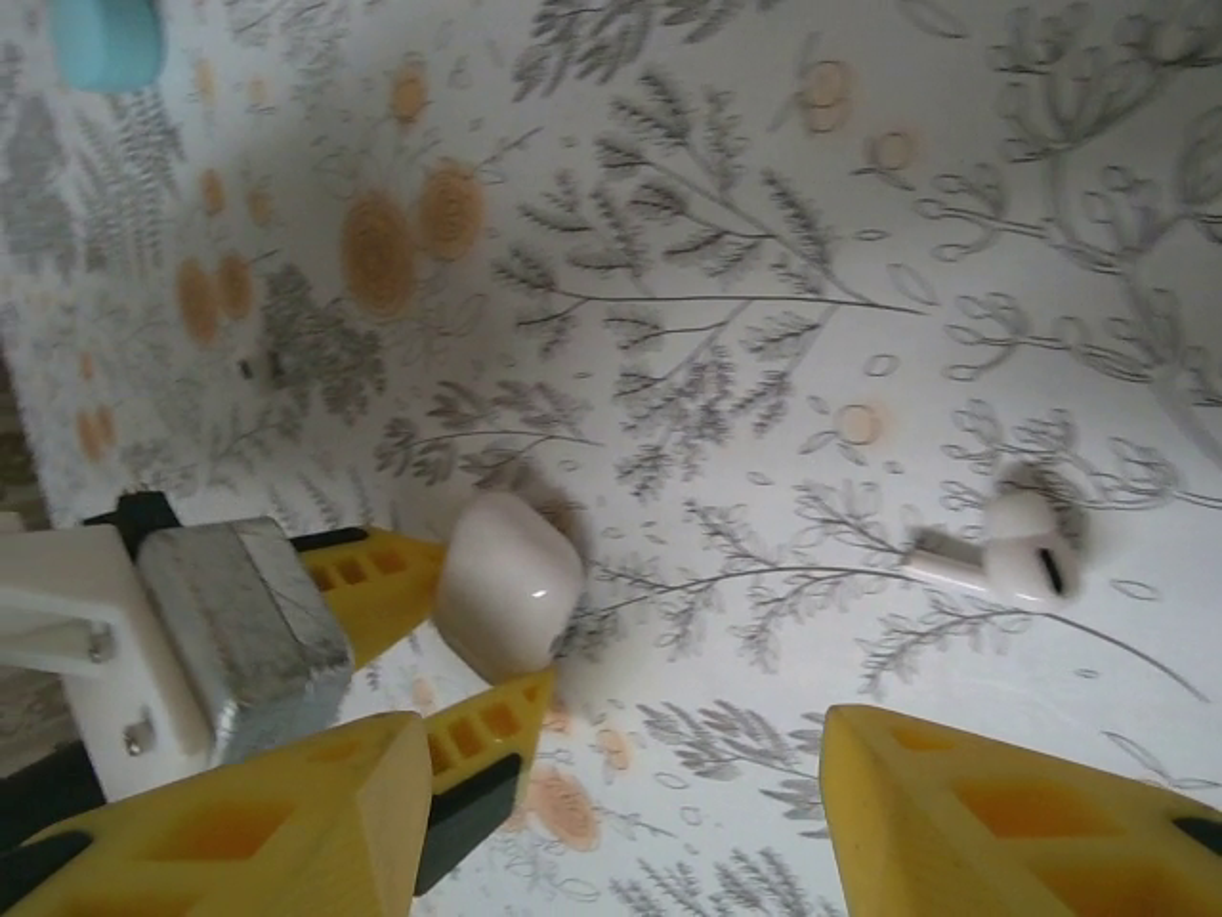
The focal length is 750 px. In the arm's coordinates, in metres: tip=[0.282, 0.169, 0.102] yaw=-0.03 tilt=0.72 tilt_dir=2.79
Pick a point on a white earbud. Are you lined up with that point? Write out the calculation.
White earbud: pixel (1012, 551)
Where the gripper would land if lowered vertically: (887, 544)
Error right in the picture ~ 0.027 m
Error up in the picture ~ 0.008 m
Picture right, in the arm's axes = (cos(yaw), sin(yaw)) = (cos(-0.03), sin(-0.03)) = (1.000, -0.030)
Picture up, in the arm's axes = (-sin(yaw), cos(yaw)) = (0.030, 1.000)
Move = error right * picture right + error up * picture up = 0.027 * (1.000, -0.030) + 0.008 * (0.030, 1.000) = (0.027, 0.007) m
Goal = tip + move = (0.282, 0.169) + (0.027, 0.007) = (0.309, 0.176) m
Distance to move = sqrt(0.027**2 + 0.007**2) = 0.028 m
Lined up (within 0.02 m)? 0.028 >= 0.02, so no
